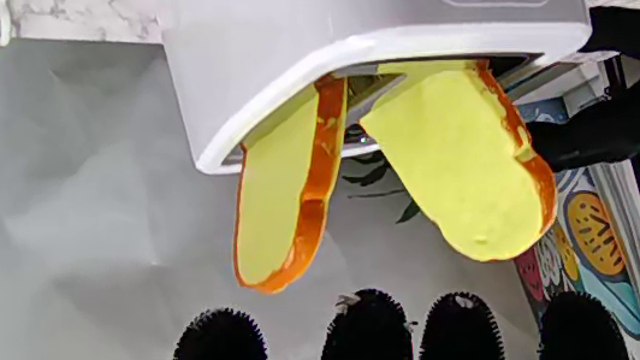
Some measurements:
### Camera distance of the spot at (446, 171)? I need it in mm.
316 mm

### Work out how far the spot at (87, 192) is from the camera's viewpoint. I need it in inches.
35.7 in

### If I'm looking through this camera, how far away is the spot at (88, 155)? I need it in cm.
92.0 cm

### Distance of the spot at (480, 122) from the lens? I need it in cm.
28.4 cm

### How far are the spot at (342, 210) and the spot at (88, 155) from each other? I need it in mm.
353 mm

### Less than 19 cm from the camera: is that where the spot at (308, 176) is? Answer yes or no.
no

